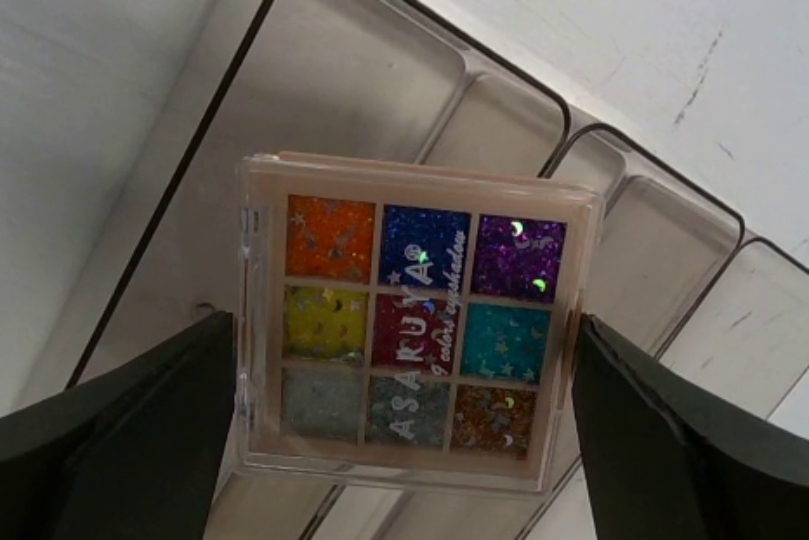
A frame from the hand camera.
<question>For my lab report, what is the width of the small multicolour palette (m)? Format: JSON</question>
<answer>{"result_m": 0.066}</answer>
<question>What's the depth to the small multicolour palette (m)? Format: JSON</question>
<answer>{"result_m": 0.134}</answer>
